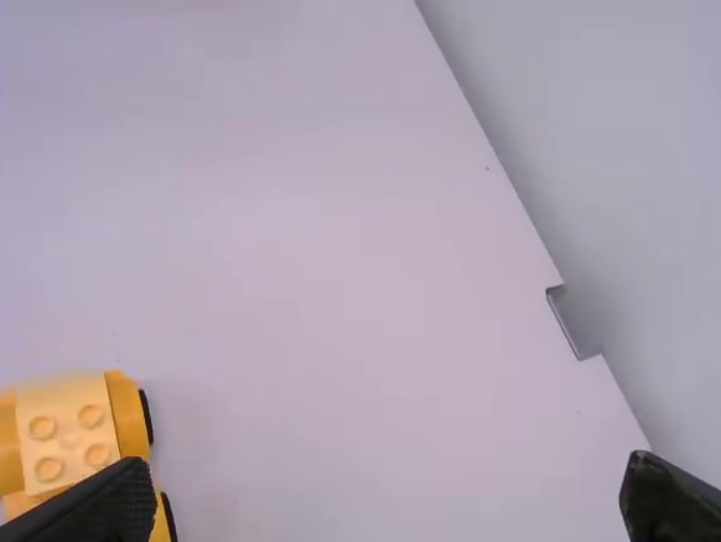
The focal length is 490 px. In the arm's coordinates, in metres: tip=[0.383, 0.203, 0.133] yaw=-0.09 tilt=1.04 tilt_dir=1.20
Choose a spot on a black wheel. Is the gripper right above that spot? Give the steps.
Black wheel: pixel (143, 397)
Going straight down, the gripper lands at: (232, 541)
Error right in the image ~ -0.052 m
Error up in the image ~ 0.057 m
Image right, in the arm's axes = (cos(yaw), sin(yaw)) = (cos(-0.09), sin(-0.09)) = (0.996, -0.090)
Image up, in the arm's axes = (-sin(yaw), cos(yaw)) = (0.090, 0.996)
Move = error right * image right + error up * image up = -0.052 * (0.996, -0.090) + 0.057 * (0.090, 0.996) = (-0.047, 0.061) m
Target = tip + move = (0.383, 0.203) + (-0.047, 0.061) = (0.336, 0.264) m
Distance to move = sqrt((-0.047)**2 + 0.061**2) = 0.077 m
Lined up (within 0.02 m)? 0.077 >= 0.02, so no
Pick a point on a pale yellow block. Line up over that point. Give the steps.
Pale yellow block: pixel (63, 416)
Going straight down, the gripper lands at: (232, 541)
Error right in the image ~ -0.078 m
Error up in the image ~ 0.040 m
Image right, in the arm's axes = (cos(yaw), sin(yaw)) = (cos(-0.09), sin(-0.09)) = (0.996, -0.090)
Image up, in the arm's axes = (-sin(yaw), cos(yaw)) = (0.090, 0.996)
Move = error right * image right + error up * image up = -0.078 * (0.996, -0.090) + 0.040 * (0.090, 0.996) = (-0.074, 0.047) m
Target = tip + move = (0.383, 0.203) + (-0.074, 0.047) = (0.309, 0.250) m
Distance to move = sqrt((-0.074)**2 + 0.047**2) = 0.088 m
Lined up before the move (within 0.02 m)? 0.088 >= 0.02, so no
